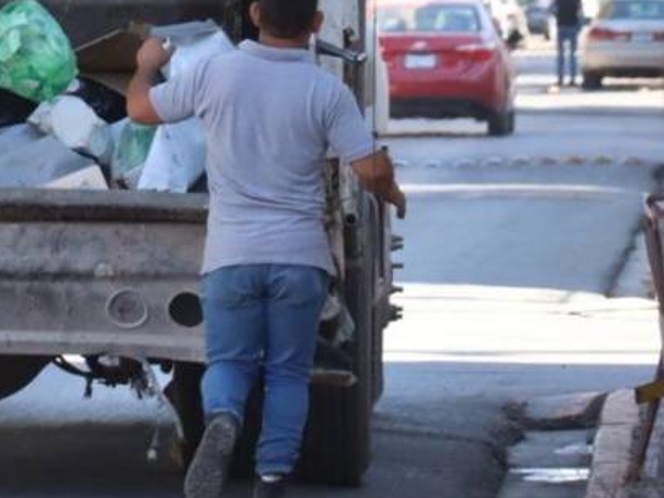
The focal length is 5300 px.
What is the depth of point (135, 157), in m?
15.899
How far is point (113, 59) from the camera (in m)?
16.720
